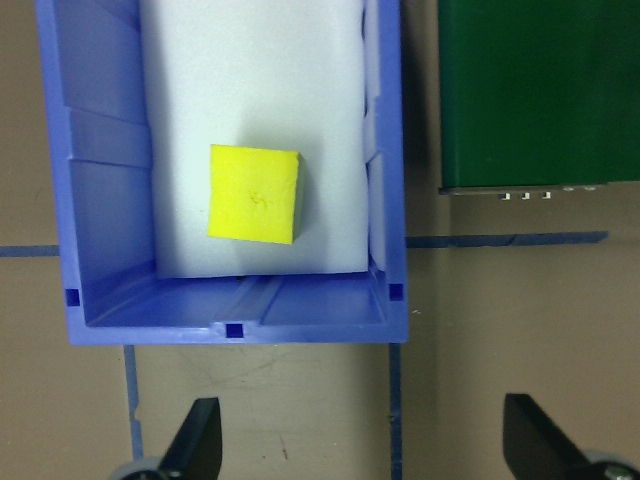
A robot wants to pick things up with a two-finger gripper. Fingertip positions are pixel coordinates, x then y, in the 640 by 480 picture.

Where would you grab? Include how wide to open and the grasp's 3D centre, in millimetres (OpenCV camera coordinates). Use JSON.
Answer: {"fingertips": [[206, 189], [313, 199]], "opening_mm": 81, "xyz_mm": [-48, -34, 347]}

